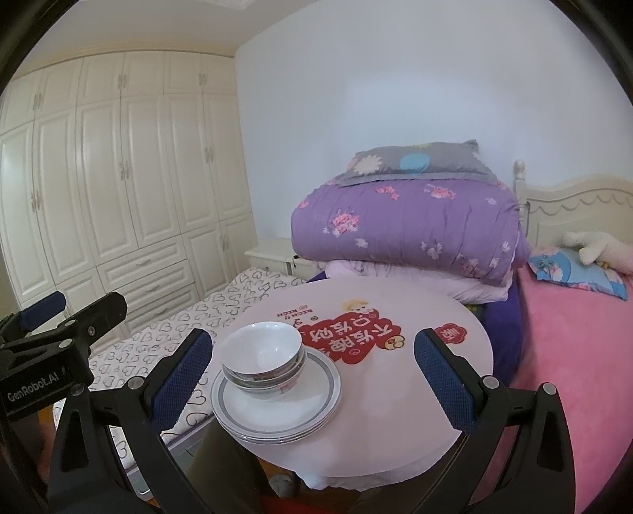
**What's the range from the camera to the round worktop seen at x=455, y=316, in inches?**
19 in

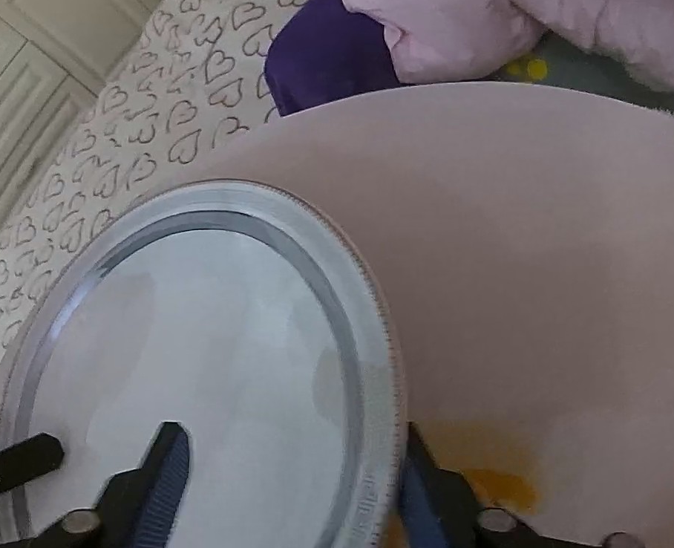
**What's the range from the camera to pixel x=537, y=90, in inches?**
7 in

